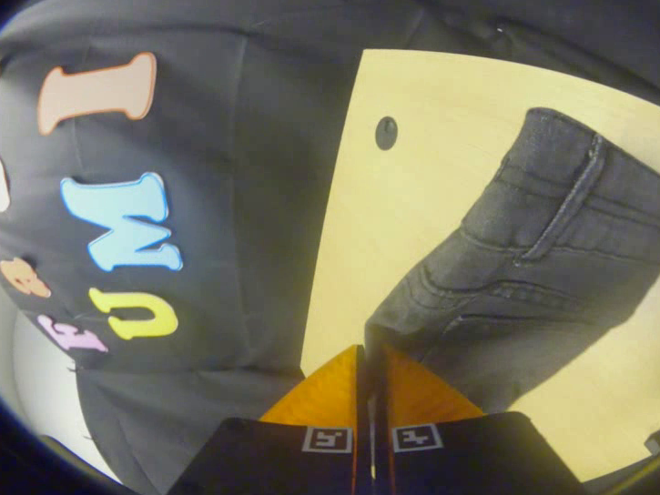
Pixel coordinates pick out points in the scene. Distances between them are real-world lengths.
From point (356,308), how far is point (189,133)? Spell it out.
Fifty-six centimetres.

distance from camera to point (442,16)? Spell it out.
Forty-five centimetres.

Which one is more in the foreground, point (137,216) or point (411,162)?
Point (411,162).

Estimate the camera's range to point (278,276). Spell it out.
Eighty-nine centimetres.

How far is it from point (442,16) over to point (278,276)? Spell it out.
Ninety-six centimetres.

